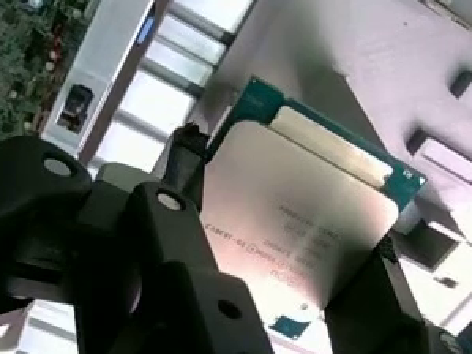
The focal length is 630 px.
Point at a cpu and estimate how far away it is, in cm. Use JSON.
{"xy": [305, 207], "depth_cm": 14.9}
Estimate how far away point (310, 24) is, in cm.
38.9
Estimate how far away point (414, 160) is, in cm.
43.6
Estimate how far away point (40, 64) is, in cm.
38.4
